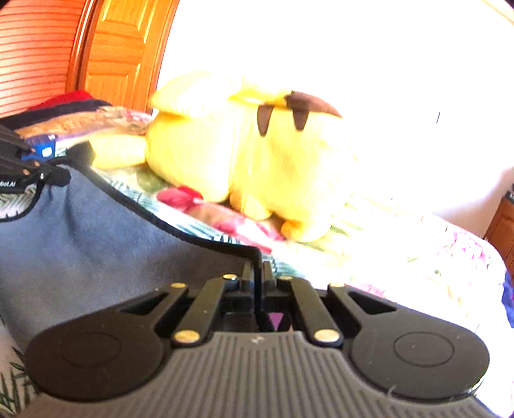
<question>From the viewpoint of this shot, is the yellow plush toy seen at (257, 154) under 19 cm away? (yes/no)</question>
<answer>no</answer>
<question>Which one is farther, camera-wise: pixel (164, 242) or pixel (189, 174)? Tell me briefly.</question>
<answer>Farther: pixel (189, 174)</answer>
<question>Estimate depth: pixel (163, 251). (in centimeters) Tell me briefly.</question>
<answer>17.3 cm from the camera.</answer>
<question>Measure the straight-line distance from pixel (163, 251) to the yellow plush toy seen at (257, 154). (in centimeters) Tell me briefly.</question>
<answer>~22.7 cm</answer>
